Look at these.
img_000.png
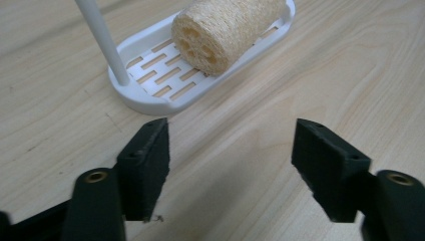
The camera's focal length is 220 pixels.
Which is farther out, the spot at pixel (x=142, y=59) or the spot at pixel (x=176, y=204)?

The spot at pixel (x=142, y=59).

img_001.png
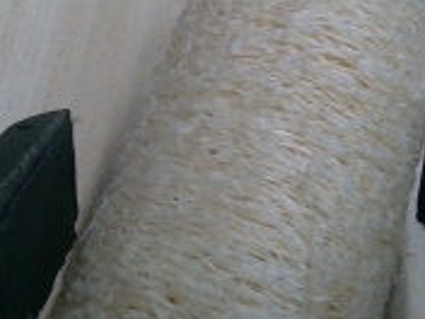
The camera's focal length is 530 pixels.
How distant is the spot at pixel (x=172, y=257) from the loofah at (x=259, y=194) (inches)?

0.5 inches.

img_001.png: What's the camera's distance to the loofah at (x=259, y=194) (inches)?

2.7 inches.

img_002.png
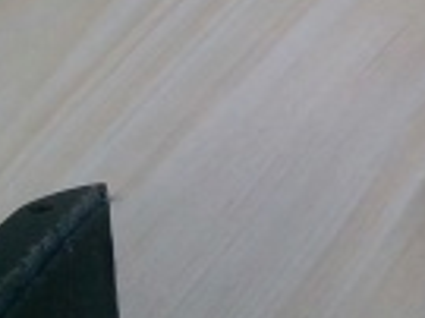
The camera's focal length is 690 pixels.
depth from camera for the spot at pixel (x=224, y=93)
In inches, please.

7.0 inches.

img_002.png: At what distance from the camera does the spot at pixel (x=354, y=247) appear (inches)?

6.0 inches.

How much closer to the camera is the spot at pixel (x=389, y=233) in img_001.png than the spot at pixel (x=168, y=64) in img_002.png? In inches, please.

4.2 inches.

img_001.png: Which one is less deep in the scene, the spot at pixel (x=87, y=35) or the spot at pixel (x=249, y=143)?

The spot at pixel (x=249, y=143).

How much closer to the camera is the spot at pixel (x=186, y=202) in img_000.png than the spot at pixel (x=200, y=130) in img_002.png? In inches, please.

1.8 inches.

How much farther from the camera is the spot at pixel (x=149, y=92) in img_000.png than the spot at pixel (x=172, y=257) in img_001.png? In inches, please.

3.5 inches.

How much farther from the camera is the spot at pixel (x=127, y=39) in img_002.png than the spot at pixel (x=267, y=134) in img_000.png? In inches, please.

1.7 inches.

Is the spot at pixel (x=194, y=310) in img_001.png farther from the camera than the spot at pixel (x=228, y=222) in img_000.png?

No.

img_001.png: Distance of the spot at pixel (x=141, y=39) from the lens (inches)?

5.0 inches.

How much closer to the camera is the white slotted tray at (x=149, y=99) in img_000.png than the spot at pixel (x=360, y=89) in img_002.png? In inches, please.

1.4 inches.

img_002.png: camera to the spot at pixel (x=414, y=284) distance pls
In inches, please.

5.7 inches.

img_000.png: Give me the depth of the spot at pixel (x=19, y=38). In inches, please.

6.8 inches.

